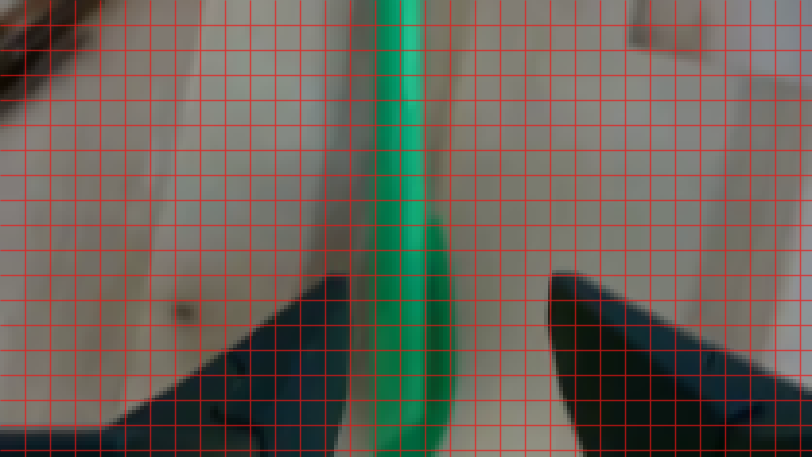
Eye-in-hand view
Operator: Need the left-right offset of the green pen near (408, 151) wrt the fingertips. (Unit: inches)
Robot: left: 0.4
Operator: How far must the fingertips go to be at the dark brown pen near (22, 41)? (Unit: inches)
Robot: 4.0
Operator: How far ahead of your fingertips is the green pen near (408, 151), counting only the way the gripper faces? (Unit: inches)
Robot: 0.7
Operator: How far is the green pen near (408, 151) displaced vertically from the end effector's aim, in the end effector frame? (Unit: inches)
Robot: up: 1.0
